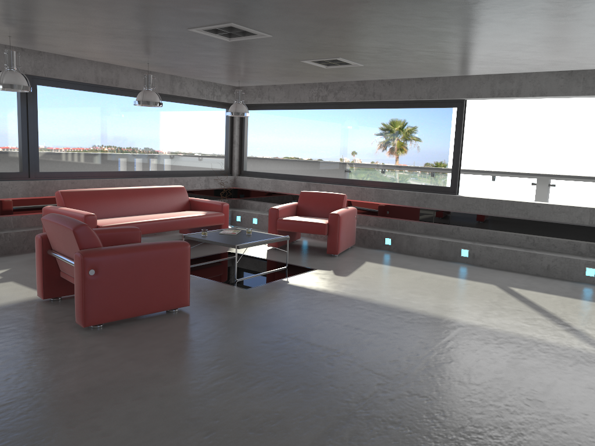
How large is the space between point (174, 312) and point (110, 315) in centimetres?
65

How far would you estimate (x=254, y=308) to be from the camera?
5116 millimetres

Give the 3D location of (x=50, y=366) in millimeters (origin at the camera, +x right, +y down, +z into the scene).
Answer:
(-1727, 1005, 3600)

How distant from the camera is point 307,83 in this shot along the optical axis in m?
9.57

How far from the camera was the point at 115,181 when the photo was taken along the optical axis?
8.55 meters

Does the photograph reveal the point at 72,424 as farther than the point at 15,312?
No

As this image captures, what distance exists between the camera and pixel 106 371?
3556 millimetres

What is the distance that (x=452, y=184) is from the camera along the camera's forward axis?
826 centimetres

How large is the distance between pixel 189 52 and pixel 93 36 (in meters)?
1.09

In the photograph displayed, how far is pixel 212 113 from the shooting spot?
1034cm

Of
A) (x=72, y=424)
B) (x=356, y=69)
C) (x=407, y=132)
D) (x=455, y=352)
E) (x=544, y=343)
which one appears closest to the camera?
(x=72, y=424)

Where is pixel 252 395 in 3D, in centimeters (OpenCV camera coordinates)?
(-29, 111, 331)

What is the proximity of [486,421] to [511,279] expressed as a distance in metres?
4.08

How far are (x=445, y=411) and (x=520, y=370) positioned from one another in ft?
3.35

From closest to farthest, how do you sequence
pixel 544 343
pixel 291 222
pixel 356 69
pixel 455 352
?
pixel 455 352 < pixel 544 343 < pixel 356 69 < pixel 291 222

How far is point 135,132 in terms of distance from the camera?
8.92m

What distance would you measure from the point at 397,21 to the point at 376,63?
6.52ft

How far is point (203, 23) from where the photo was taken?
14.9ft

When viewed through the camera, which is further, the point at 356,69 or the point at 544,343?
the point at 356,69

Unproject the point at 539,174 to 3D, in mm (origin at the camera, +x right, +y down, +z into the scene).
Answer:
(4421, -886, 9414)

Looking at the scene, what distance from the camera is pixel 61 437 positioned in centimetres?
275

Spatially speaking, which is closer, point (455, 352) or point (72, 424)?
point (72, 424)

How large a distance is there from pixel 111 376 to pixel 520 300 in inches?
175
